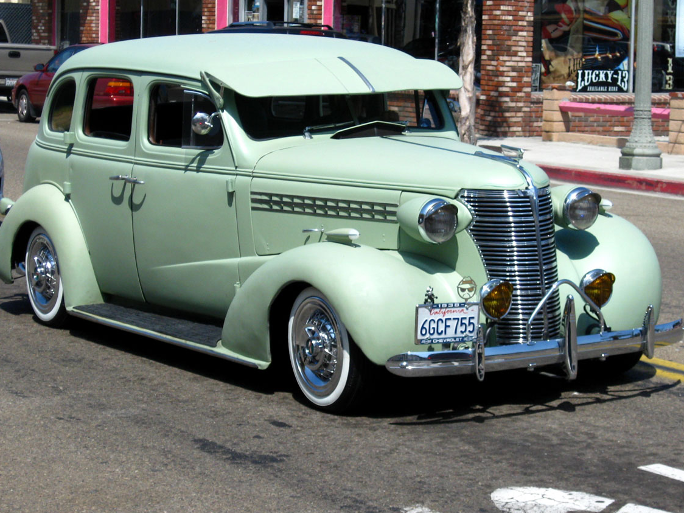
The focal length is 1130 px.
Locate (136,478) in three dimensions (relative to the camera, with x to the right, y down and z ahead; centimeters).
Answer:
(-86, 93, 474)

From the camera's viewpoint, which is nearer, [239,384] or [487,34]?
[239,384]

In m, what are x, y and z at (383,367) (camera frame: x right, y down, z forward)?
(0.20, 0.53, 5.40)

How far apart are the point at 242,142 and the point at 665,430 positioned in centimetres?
267

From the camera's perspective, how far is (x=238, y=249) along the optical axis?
6.24m

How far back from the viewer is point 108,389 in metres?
6.06

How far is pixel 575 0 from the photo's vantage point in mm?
22762

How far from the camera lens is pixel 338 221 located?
583cm

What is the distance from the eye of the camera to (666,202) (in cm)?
1419

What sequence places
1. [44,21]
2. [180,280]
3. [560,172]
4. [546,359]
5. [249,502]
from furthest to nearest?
[44,21] → [560,172] → [180,280] → [546,359] → [249,502]

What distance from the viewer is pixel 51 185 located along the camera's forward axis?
7450mm

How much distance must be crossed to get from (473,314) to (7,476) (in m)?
2.21

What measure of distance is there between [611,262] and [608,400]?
0.73 m

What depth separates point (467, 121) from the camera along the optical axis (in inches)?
730

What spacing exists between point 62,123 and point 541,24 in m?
16.4

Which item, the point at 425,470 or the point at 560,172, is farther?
the point at 560,172

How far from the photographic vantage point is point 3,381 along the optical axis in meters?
6.19

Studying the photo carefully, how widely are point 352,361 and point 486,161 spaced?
123 centimetres

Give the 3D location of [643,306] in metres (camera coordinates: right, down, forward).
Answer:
(1.59, 0.26, 6.01)

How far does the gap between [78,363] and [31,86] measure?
17.8 meters

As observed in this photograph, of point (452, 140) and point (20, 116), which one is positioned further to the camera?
point (20, 116)

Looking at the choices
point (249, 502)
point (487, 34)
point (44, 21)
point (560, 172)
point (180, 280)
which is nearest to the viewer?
point (249, 502)

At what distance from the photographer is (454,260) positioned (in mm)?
5541
